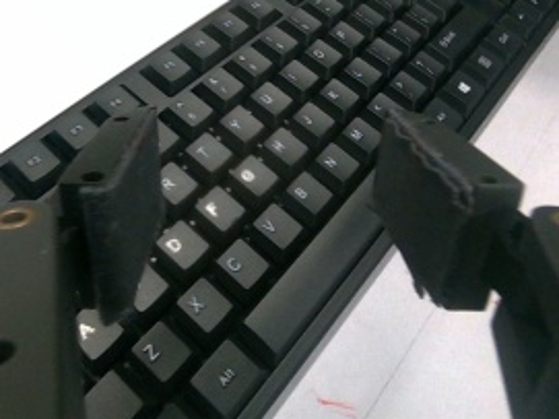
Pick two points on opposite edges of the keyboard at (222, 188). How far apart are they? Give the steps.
True size ≈ 13.1 cm
Opposite edges: (137, 62), (322, 335)
Size in pixels = √((322 - 137)² + (335 - 62)²) = 330 px
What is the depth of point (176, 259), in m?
0.147
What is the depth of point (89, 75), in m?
0.208
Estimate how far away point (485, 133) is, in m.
0.217
